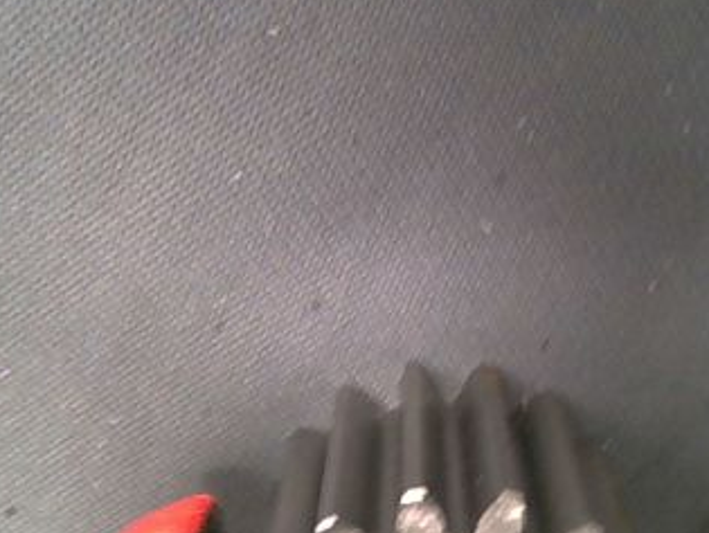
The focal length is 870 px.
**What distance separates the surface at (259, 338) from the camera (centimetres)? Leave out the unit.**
10.0

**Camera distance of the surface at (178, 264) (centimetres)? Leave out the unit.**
9.7

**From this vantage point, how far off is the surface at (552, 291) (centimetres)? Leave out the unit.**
9.5

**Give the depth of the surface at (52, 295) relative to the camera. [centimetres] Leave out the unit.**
9.9

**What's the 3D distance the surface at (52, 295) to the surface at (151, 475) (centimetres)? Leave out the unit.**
2.6

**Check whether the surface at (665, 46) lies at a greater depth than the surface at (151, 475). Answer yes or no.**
no

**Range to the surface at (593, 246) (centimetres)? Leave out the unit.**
9.3

